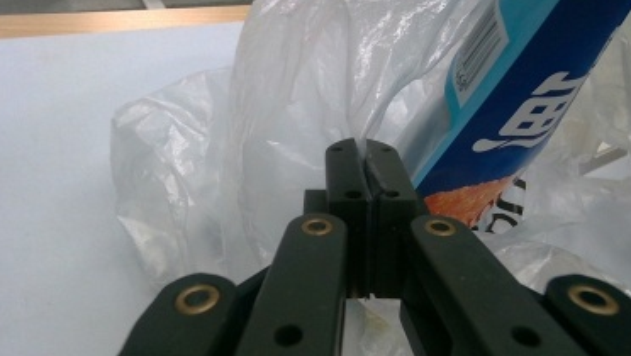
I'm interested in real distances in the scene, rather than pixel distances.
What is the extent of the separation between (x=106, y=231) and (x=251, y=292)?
18.6 centimetres

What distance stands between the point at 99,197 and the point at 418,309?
0.721ft

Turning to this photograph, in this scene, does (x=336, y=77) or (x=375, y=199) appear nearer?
(x=375, y=199)

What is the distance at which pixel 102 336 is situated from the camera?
0.604ft

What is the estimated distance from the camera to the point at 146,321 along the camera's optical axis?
5.6 cm

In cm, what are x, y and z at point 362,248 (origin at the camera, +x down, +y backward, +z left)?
(1.7, -8.7, -1.1)

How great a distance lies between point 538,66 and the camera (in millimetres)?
107

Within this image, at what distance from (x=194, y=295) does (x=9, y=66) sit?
31.5 centimetres

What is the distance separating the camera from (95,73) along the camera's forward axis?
0.969ft

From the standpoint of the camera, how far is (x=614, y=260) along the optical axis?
11.66 inches

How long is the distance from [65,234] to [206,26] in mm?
241

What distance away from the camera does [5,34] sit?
0.317m

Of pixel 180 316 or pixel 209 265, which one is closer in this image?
pixel 180 316

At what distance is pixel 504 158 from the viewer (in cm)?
14.4

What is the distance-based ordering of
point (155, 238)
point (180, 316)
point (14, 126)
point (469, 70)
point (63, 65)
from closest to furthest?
1. point (180, 316)
2. point (469, 70)
3. point (155, 238)
4. point (14, 126)
5. point (63, 65)

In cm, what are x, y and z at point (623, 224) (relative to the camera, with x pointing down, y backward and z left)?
(4.3, -32.6, -28.6)

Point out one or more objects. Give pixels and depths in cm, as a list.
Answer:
- pouch (516, 85): 11.1 cm

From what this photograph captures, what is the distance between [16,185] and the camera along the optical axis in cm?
22.6
